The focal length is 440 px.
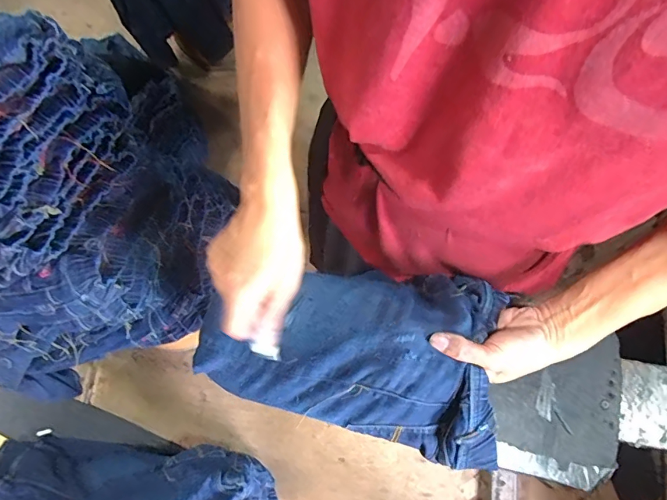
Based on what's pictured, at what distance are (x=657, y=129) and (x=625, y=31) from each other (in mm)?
66

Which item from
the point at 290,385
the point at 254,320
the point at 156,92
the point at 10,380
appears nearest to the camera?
the point at 254,320

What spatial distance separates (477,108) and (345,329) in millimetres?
271

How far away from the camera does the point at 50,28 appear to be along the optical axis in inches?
26.86

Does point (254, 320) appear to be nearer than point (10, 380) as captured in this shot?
Yes

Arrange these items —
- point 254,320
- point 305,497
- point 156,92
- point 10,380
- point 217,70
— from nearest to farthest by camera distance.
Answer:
point 254,320 < point 10,380 < point 305,497 < point 156,92 < point 217,70

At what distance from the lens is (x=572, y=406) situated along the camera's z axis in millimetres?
483

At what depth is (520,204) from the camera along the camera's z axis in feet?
1.15

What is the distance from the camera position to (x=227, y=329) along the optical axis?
42.8 centimetres

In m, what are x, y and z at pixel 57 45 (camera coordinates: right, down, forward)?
(-0.382, -0.279, 0.669)

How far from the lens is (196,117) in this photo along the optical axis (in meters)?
1.75

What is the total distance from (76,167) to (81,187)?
3.3 centimetres

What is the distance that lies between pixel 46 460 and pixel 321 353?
1.22 metres

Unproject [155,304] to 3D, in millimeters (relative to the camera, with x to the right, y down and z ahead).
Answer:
(-338, 108, 854)

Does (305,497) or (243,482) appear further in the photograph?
(305,497)

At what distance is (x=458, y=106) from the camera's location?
30.3 centimetres

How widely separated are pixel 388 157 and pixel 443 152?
0.07 meters

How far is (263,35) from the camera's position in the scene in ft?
1.34

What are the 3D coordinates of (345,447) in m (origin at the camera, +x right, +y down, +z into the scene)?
(0.038, 0.620, 1.328)

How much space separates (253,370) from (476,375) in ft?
0.82

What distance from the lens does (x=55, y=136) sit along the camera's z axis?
27.01 inches

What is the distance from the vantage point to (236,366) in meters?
0.51
